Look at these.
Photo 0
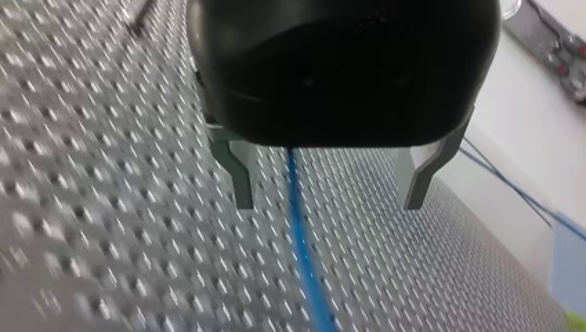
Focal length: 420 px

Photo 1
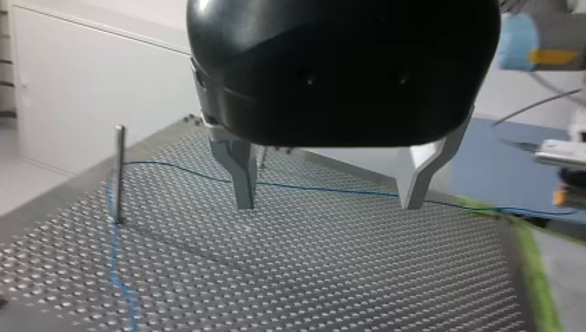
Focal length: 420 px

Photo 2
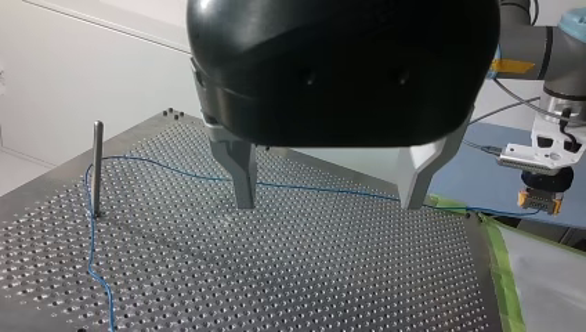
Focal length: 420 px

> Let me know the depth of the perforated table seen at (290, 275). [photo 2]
About 64.4 centimetres.
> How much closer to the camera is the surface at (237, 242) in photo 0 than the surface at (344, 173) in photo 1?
72.1 centimetres.
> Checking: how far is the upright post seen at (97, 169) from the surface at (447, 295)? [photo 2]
About 58.4 centimetres.
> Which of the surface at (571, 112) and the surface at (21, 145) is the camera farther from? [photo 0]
The surface at (571, 112).
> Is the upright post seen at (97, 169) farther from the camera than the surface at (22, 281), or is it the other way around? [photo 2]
The upright post seen at (97, 169).
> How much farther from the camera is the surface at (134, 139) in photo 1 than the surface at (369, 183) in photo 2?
70.1 centimetres.
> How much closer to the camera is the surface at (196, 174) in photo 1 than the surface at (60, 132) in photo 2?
94.7 centimetres.
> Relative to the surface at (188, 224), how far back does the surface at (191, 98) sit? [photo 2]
About 86.4 centimetres.
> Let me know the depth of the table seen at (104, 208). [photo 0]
About 20.2 centimetres.
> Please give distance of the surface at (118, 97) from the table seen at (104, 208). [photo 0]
About 9.6 centimetres.
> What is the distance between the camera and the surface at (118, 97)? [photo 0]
About 26.8 centimetres.
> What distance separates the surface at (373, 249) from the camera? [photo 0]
About 36.6 centimetres.
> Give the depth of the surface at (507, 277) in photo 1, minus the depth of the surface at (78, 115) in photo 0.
51.1 centimetres.
